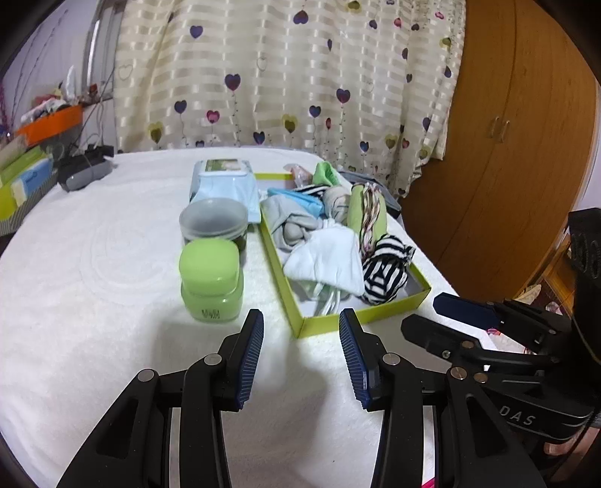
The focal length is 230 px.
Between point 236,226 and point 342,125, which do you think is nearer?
point 236,226

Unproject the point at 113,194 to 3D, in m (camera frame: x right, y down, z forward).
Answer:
(-0.347, -0.113, 0.317)

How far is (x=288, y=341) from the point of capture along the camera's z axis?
0.189 metres

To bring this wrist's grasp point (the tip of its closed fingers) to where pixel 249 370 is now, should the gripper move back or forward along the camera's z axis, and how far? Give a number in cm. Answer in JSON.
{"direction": "back", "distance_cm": 4.7}

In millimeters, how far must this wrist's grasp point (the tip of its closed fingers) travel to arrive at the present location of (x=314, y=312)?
88

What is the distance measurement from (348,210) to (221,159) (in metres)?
0.205

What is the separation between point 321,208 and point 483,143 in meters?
0.876

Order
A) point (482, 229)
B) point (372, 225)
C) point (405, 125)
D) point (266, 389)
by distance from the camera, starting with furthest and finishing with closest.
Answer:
1. point (405, 125)
2. point (482, 229)
3. point (372, 225)
4. point (266, 389)

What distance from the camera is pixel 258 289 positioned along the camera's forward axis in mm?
227

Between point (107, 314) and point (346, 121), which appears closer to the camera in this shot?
point (107, 314)

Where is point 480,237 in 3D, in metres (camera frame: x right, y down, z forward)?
(0.737, -0.071, 0.734)

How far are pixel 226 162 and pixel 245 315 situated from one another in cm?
22.0

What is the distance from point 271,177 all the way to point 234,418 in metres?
0.346

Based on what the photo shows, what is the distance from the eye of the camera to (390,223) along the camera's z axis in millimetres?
381

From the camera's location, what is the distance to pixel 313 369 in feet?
0.563

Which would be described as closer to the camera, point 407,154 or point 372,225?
point 372,225

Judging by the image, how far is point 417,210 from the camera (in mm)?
1039

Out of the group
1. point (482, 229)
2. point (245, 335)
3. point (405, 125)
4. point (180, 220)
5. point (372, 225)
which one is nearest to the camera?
point (245, 335)

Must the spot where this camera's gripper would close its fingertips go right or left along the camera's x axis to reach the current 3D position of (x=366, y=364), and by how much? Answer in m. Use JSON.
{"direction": "right", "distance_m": 0.024}

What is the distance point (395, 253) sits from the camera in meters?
0.215

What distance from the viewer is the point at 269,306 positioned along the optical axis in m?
0.213

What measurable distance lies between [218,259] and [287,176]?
25.5 centimetres

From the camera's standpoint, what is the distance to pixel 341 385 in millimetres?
163

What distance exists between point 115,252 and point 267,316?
211mm

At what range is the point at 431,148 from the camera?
2.774ft

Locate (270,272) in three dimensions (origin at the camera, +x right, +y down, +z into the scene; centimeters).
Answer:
(-3.1, 1.9, 24.7)

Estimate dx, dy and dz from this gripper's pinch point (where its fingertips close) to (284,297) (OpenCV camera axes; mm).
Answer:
(-13, 4, 79)
